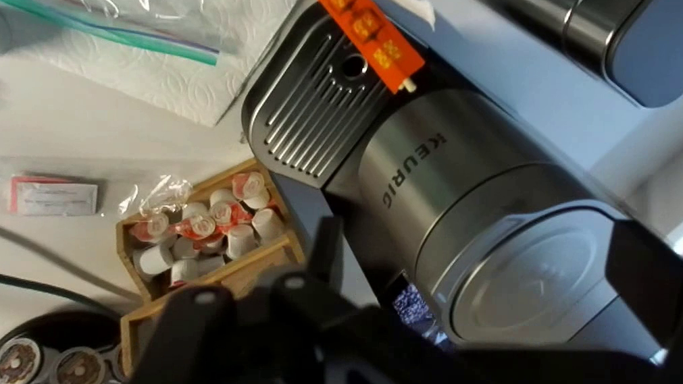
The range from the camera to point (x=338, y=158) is 529 mm.
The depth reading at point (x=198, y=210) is 532 mm.
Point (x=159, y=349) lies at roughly 96 mm from the camera.
